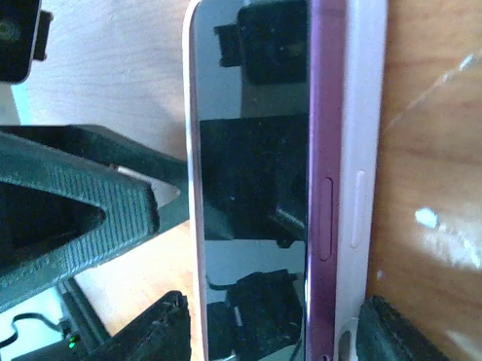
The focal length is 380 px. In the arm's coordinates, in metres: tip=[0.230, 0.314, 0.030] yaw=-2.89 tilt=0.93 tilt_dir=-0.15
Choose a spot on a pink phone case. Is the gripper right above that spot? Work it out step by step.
Pink phone case: at (366, 141)
Spot straight below the gripper: (281, 305)
Gap right in the image: about 0.017 m
Gap up in the image: about 0.042 m
Image right, in the arm's axes = (cos(yaw), sin(yaw)) = (cos(-2.89), sin(-2.89)) = (-0.969, -0.249)
Image up, in the arm's axes = (-sin(yaw), cos(yaw)) = (0.249, -0.969)
Move = gap right * image right + gap up * image up = 0.017 * (-0.969, -0.249) + 0.042 * (0.249, -0.969) = (-0.006, -0.045) m
New position = tip + move = (0.230, 0.314) + (-0.006, -0.045) = (0.224, 0.269) m
Distance to move = sqrt((-0.006)^2 + (-0.045)^2) = 0.045 m
Lined up (within 0.02 m)? 0.045 >= 0.02, so no
